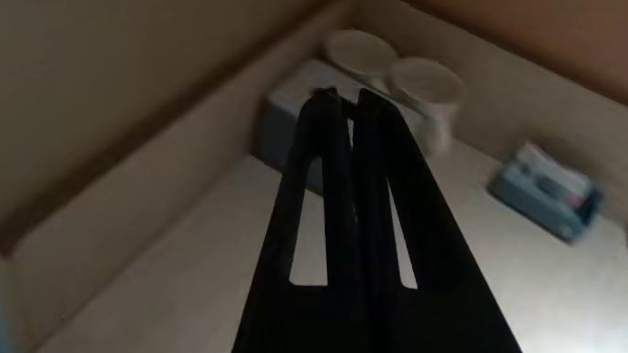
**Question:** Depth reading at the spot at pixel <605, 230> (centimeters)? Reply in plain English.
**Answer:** The depth is 73.6 centimeters.

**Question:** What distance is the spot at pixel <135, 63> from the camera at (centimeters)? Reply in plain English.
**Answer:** About 42.4 centimeters.

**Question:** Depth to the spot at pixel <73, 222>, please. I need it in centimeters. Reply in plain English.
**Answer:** I'd estimate 44.4 centimeters.

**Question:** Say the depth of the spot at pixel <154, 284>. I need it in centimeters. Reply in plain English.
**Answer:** Roughly 56.3 centimeters from the viewpoint.

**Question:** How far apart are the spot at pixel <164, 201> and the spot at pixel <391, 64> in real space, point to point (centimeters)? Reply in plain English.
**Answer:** That's roughly 33.0 centimeters.

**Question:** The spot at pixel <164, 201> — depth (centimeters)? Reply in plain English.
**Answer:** The camera is 56.2 centimeters from the spot at pixel <164, 201>.

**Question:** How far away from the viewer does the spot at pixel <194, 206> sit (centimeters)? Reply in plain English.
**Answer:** I'd say 63.1 centimeters.

